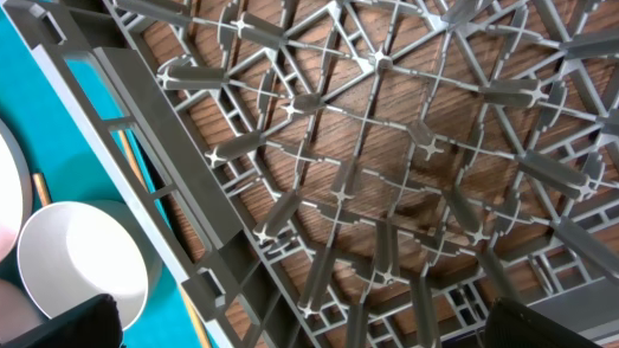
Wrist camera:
> is the spot at (15, 287) more distant from the lens than the spot at (289, 127)
Yes or no?
yes
> Please determine how far apart the spot at (449, 181) and the spot at (15, 287) are. Answer in a sentence.
The spot at (449, 181) and the spot at (15, 287) sit about 16.6in from each other.
> What's the camera's distance to the spot at (524, 147)? Answer in a sentence.
The camera is separated from the spot at (524, 147) by 10.3in.
> How far is the spot at (532, 143) from me, looking through this camera? Answer in a sentence.
From the viewpoint of this photo, the spot at (532, 143) is 10.1in away.
> In three-dimensional space, how far apart are the spot at (524, 147) and the spot at (270, 94)? Answer in a sentence.
The segment joining the spot at (524, 147) and the spot at (270, 94) has a length of 7.1in.
> So how far away from us is the spot at (449, 181) in this picture? Answer in a sentence.
The estimated depth of the spot at (449, 181) from the camera is 11.0in.
> What's the distance between the spot at (212, 194) and the spot at (289, 127)? Answer in a sentence.
A string stretched from the spot at (212, 194) to the spot at (289, 127) would measure 3.1in.
